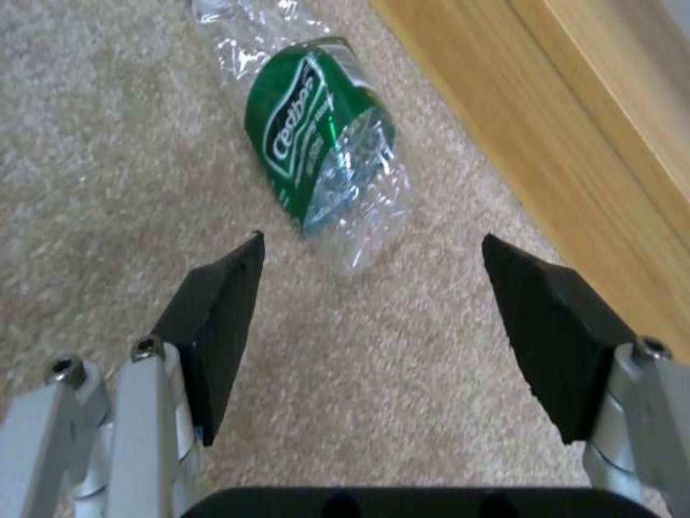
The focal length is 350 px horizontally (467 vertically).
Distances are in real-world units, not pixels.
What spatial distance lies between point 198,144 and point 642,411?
19.0 cm

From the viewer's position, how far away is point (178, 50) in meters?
0.195

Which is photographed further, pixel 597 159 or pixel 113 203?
pixel 597 159

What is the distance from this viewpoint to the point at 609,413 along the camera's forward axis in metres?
0.081

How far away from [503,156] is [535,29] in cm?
7.7

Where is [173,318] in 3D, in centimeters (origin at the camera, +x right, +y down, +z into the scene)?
(-4.3, 1.1, 8.7)

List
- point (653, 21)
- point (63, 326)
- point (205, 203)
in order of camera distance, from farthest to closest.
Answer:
point (653, 21), point (205, 203), point (63, 326)

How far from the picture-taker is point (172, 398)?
0.246 feet

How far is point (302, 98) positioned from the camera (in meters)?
0.165

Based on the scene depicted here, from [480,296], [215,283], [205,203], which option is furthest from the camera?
[480,296]

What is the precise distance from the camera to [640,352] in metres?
0.076

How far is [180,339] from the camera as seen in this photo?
81mm

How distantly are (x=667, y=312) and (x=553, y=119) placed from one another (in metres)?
0.153

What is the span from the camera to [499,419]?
21.7cm

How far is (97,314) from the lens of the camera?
0.454 feet

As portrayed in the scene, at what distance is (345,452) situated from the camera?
0.167 metres

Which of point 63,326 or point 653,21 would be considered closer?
point 63,326

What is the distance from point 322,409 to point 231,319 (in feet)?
0.262

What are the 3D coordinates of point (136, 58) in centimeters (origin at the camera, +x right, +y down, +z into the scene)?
(-10.9, -7.9, 18.1)

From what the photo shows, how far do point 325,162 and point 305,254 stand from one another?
47 millimetres

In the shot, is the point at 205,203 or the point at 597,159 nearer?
the point at 205,203

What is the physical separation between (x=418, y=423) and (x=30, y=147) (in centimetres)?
20.6

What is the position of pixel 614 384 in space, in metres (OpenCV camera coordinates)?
(0.062, 0.021, 0.079)
